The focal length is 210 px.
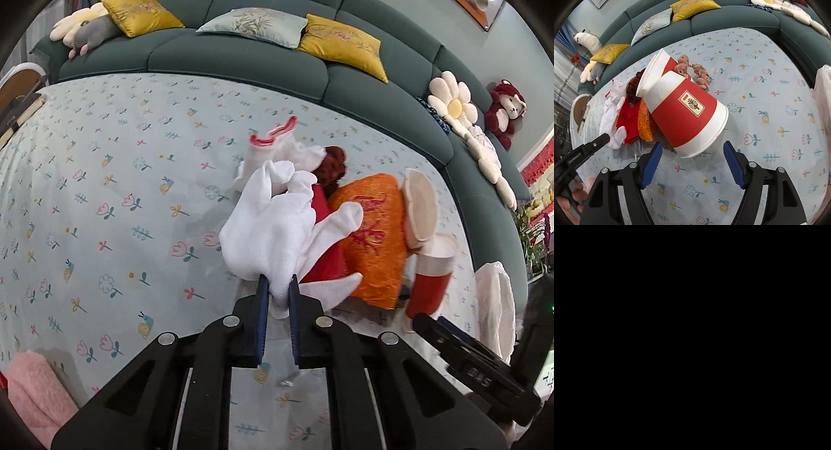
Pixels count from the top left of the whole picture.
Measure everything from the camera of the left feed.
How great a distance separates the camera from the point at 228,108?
0.283m

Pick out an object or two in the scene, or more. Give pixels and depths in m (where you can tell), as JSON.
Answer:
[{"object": "pink fluffy cloth", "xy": [34, 391]}, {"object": "white plastic bag", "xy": [495, 308]}, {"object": "white cloth glove", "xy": [273, 225], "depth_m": 0.124}, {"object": "red cloth", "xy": [325, 256], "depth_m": 0.137}]

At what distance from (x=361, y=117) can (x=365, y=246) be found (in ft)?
2.285

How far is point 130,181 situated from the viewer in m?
0.184

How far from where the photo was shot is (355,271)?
0.172 meters

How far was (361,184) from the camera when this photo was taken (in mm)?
211

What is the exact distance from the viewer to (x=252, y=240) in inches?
4.85

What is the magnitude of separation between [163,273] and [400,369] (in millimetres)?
171

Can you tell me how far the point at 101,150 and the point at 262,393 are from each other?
31.8cm

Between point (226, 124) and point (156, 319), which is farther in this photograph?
point (226, 124)

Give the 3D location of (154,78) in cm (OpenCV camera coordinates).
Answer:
(-23.8, -28.3, 28.8)

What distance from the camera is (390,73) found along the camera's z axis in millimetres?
873

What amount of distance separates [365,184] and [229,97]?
256mm

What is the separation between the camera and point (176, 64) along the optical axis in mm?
545

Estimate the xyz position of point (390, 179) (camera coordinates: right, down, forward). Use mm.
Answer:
(119, -48, 200)

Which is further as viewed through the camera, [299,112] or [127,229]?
[299,112]

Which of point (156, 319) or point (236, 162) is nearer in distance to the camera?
point (156, 319)

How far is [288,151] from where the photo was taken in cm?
17.0
